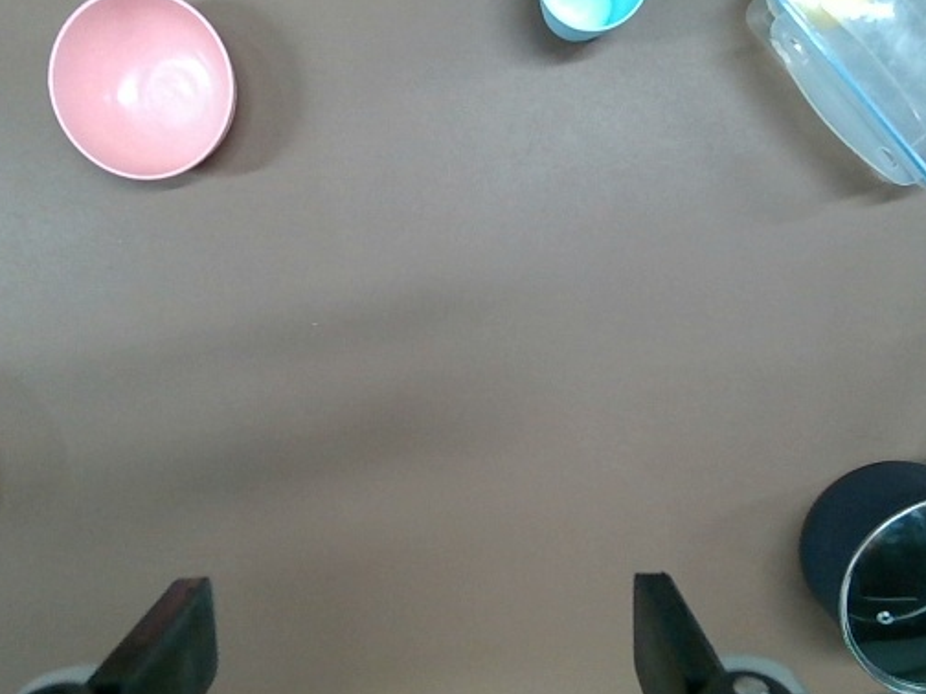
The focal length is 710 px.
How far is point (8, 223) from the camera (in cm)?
58.6
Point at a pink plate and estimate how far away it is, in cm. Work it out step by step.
Location: (142, 76)
Edges: (77, 147), (204, 20)
Span in pixels = sqrt((204 - 77)^2 + (147 - 20)^2) = 180 px
Actual span: about 13.6 cm
Depth = focal length * actual span / span in pixels = 710 * 13.6 / 180 = 53.6 cm
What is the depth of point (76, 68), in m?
0.528
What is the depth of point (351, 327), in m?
0.596
